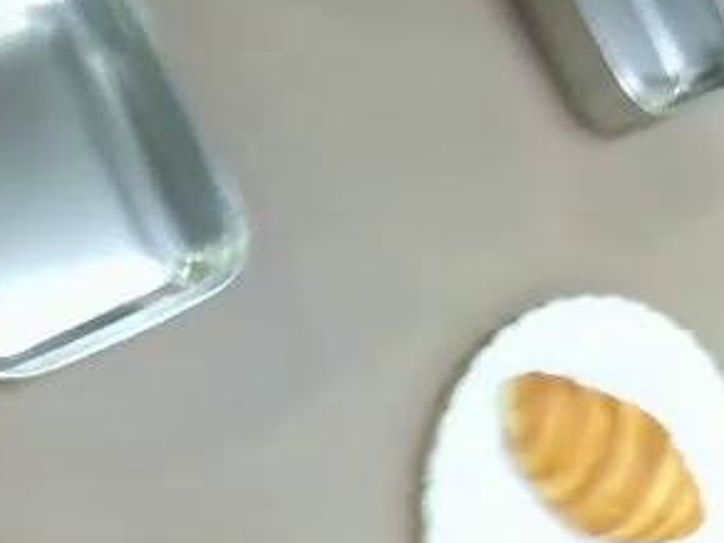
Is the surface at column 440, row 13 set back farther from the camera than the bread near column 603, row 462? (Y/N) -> Y
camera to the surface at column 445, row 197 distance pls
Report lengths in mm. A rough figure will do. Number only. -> 464
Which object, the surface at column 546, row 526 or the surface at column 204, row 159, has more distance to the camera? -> surface at column 546, row 526
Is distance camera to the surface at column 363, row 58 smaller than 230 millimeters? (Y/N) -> N
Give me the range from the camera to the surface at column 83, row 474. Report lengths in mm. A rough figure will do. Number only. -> 355
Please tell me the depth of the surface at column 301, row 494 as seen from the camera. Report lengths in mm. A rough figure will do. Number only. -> 394
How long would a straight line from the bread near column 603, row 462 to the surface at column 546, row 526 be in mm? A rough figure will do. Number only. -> 50
